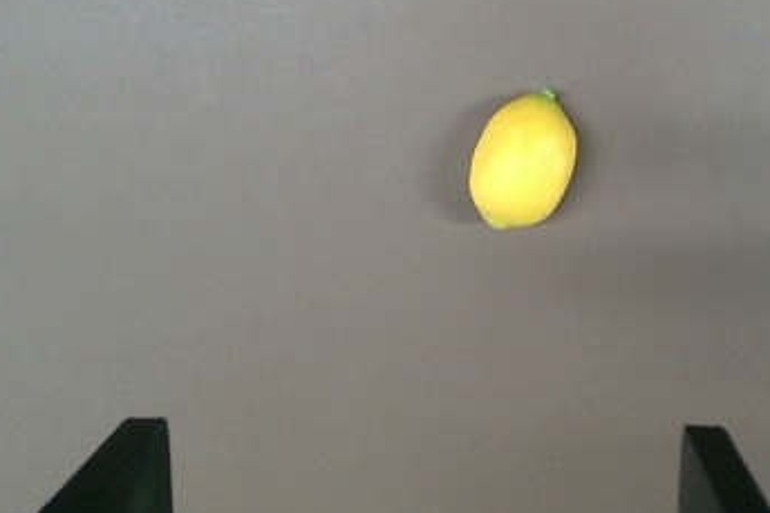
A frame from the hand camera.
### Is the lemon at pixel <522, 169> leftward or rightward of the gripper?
Right

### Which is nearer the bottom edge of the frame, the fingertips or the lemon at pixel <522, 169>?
The fingertips

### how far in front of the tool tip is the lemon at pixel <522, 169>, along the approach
0.372m

